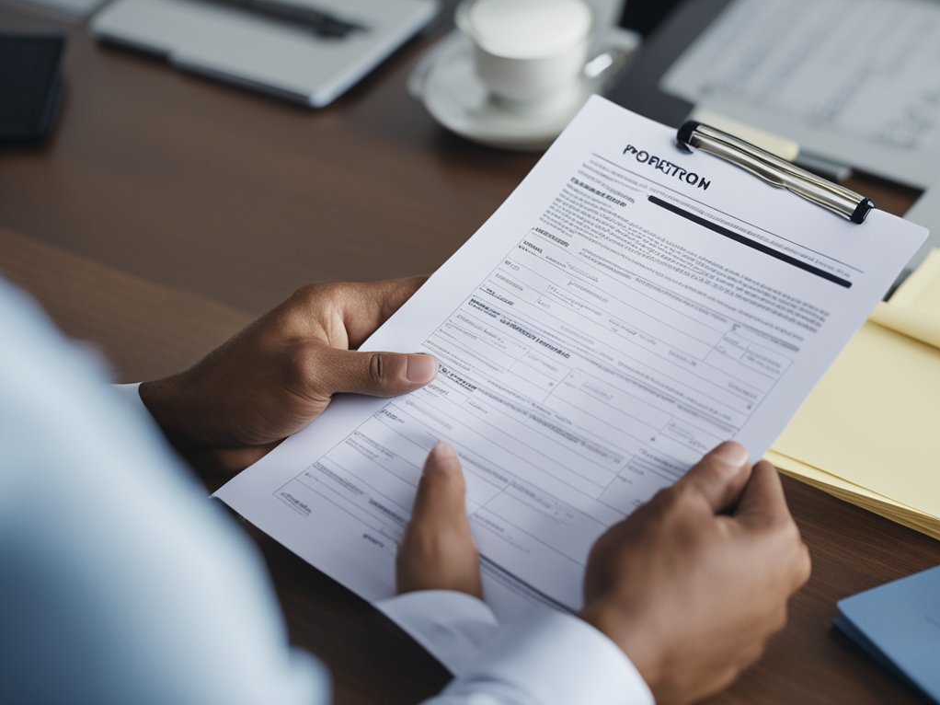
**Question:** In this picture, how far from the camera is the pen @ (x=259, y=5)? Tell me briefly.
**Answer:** Approximately 111.9 centimetres.

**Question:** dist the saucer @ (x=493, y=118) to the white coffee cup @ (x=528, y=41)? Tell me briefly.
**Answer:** Close to 5.9 centimetres.

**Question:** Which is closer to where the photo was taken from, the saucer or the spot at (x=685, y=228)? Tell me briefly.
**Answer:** Looks like the spot at (x=685, y=228).

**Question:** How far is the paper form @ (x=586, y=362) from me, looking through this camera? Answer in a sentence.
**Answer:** That's 76.8 centimetres.

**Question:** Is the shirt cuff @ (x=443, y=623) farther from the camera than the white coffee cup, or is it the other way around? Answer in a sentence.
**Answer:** The white coffee cup, it's more distant.

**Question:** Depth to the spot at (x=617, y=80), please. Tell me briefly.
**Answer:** Around 102.5 centimetres.

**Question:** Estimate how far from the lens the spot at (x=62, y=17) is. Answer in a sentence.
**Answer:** It's 117.4 centimetres away.

